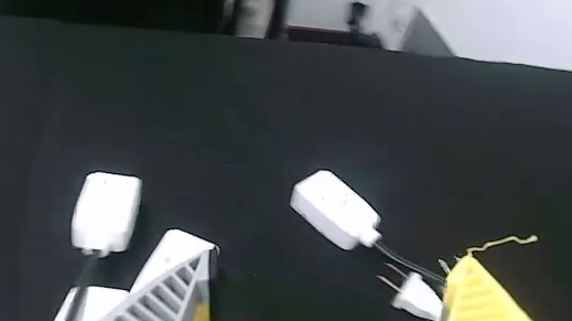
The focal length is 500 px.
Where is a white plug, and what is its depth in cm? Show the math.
Pixel: (105, 212)
Endpoints: (75, 205), (134, 220)
Apparent size = sqrt((134 - 75)^2 + (220 - 205)^2) = 61 px
Physical size: about 3.3 cm
Distance from the camera = focal length * physical size / apparent size = 500 * 3.3 / 61 = 27.0 cm
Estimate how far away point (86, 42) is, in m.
0.412
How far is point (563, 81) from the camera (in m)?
0.493
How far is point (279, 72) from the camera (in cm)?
42.7
